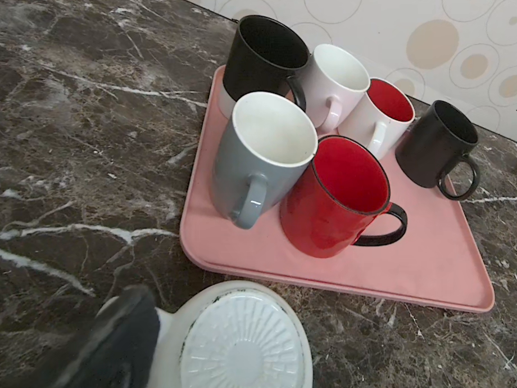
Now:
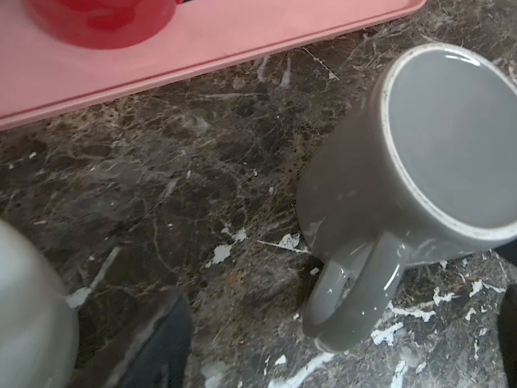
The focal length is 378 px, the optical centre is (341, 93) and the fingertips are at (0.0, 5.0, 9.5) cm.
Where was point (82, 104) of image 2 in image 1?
[287, 281]
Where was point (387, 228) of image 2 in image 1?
out of view
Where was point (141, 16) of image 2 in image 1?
[336, 246]
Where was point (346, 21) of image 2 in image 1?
[435, 298]
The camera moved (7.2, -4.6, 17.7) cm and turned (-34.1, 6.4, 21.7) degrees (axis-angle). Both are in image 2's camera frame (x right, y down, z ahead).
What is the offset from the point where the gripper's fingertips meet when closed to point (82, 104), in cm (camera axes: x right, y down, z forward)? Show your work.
In image 1: (287, 281)
Lens distortion: small
Without the rotation = (287, 281) rotated by (34.1, -6.4, -21.7) degrees = (278, 61)
Shift in x = 278 - 82 = 196 px
Pixels from centre = 278 - 341 = -63 px
Depth = (focal length × move right - pixels from centre × move ahead) / shift = (378 × 7.2 - (-63) × 17.7) / 196 = (2721.6 - (-1115.1)) / 196 = 3836.7 / 196 = 19.6 cm
Right of the camera = (x - centre x) × depth / focal length = (82 - 341) × 19.6 / 378 = -13.4 cm
Down from the camera = (y - centre y) × depth / focal length = (104 - 93) × 19.6 / 378 = 0.6 cm
Offset = (right, down, depth) - fingertips = (-13.4, 0.6, 19.6) - (0.0, 5.0, 9.5) = (-13.4, -4.4, 10.1) cm
Is that point where the fingertips would close? no
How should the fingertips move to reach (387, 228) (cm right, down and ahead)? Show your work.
In image 1: out of view, so can't triangulate
Estimated depth ≈ 14.0 cm
Right of the camera ≈ 1.7 cm
Down from the camera ≈ 4.7 cm
Offset = (right, down, depth) - fingertips = (1.7, 4.7, 14.0) - (0.0, 5.0, 9.5) = (1.7, -0.3, 4.5) cm
Is that point where the fingertips would close? no
